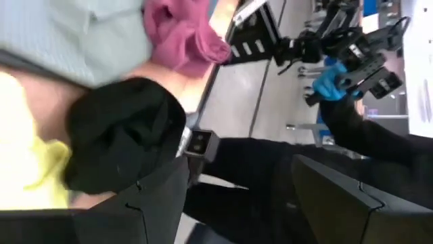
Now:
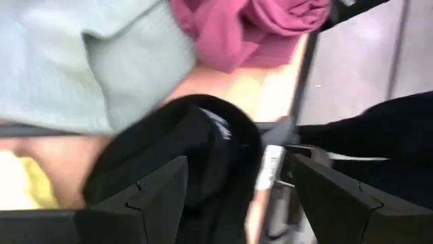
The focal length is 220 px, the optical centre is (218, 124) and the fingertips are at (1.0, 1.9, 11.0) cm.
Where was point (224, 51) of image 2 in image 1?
[175, 56]
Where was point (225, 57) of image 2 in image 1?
[175, 59]
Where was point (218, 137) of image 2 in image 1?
[163, 107]
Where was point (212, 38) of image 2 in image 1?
[170, 46]
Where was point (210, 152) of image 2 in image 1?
[158, 113]
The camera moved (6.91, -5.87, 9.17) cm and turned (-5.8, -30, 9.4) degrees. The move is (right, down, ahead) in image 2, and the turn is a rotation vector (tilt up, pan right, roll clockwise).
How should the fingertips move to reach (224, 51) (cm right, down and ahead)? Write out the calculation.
Match in image 1: (175, 56)
Lens distortion: small
Without the rotation = (175, 56) rotated by (5.8, 30, -9.4) degrees = (280, 27)
Shift in x = 280 - 224 = 56 px
Pixels from centre = 280 - 218 = 62 px
Depth = (focal length * move right - pixels from centre * move ahead) / shift = (220 * 6.91 - 62 * 9.17) / 56 = (1520.2 - 568.54) / 56 = 951.66 / 56 = 17.0 cm
Right of the camera = (x - centre x) * depth / focal length = (224 - 218) * 17.0 / 220 = 0.5 cm
Down from the camera = (y - centre y) * depth / focal length = (51 - 124) * 17.0 / 220 = -5.6 cm
Offset = (right, down, depth) - fingertips = (0.5, -5.6, 17.0) - (1.0, 1.9, 11.0) = (-0.5, -7.5, 6.0) cm
Between the fingers? no
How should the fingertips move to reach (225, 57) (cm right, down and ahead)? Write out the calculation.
Match in image 1: (175, 59)
Lens distortion: small
Without the rotation = (175, 59) rotated by (5.8, 30, -9.4) degrees = (281, 30)
Shift in x = 281 - 225 = 56 px
Pixels from centre = 281 - 218 = 63 px
Depth = (focal length * move right - pixels from centre * move ahead) / shift = (220 * 6.91 - 63 * 9.17) / 56 = (1520.2 - 577.71) / 56 = 942.49 / 56 = 16.8 cm
Right of the camera = (x - centre x) * depth / focal length = (225 - 218) * 16.8 / 220 = 0.5 cm
Down from the camera = (y - centre y) * depth / focal length = (57 - 124) * 16.8 / 220 = -5.1 cm
Offset = (right, down, depth) - fingertips = (0.5, -5.1, 16.8) - (1.0, 1.9, 11.0) = (-0.5, -7.0, 5.8) cm
Between the fingers? no
